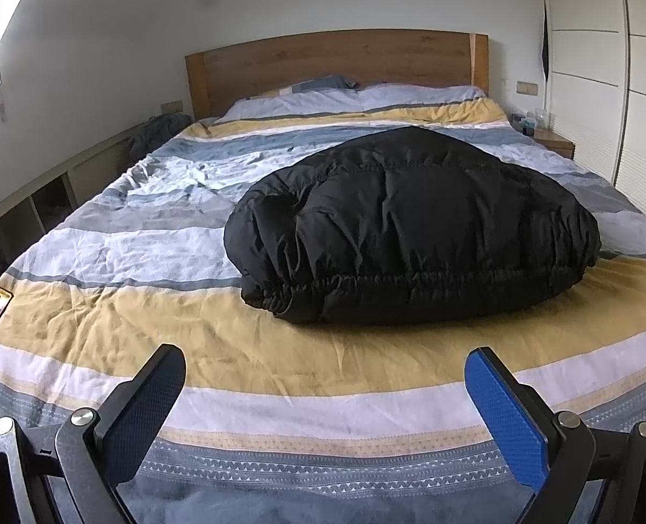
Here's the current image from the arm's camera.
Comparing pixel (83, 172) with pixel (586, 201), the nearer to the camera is pixel (586, 201).
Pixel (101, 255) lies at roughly 0.576 meters from the camera.
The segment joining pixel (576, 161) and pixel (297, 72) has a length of 1.774 meters.
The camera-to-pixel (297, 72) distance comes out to 1.701 meters.
